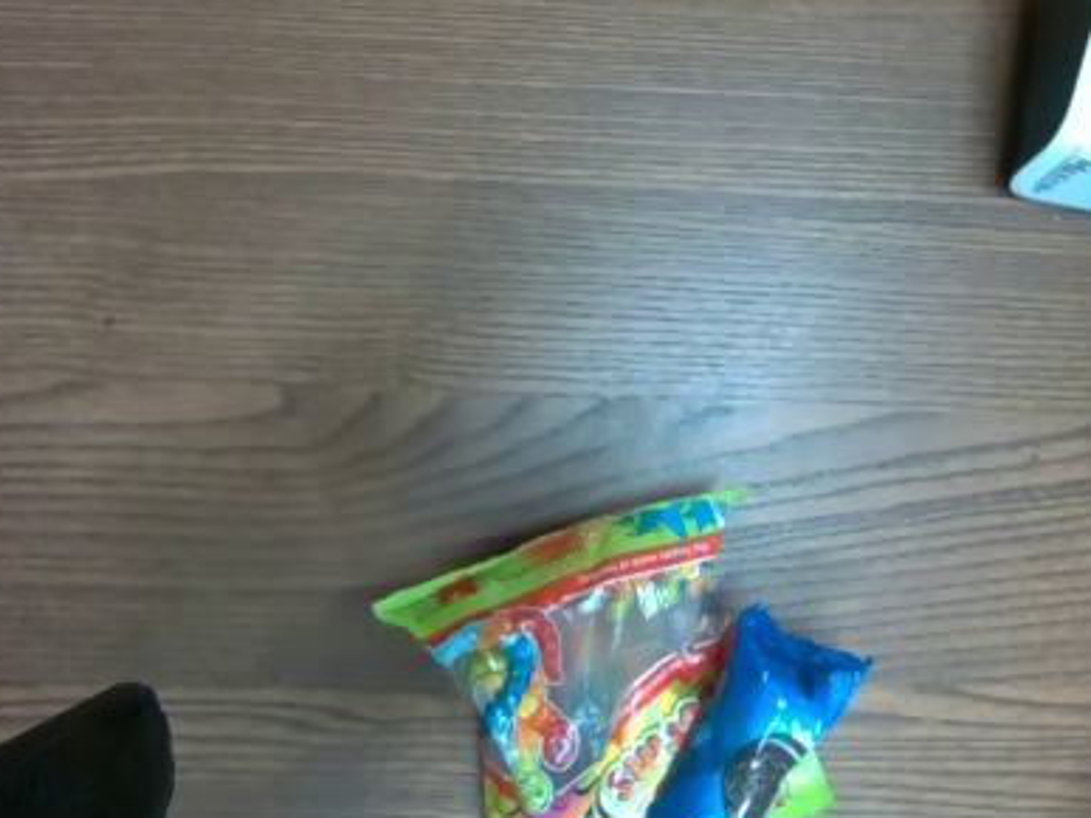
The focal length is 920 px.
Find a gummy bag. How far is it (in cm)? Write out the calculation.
Pixel: (573, 627)
Endpoints: (550, 534), (653, 800)
Size in pixels = sqrt((653 - 550)**2 + (800 - 534)**2) = 285 px
Real size ~ 11.0 cm
Distance = focal length * real size / size in pixels = 920 * 11.0 / 285 = 35.5 cm
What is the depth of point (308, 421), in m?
0.38
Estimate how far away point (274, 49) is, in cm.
38.0
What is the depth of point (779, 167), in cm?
40.1
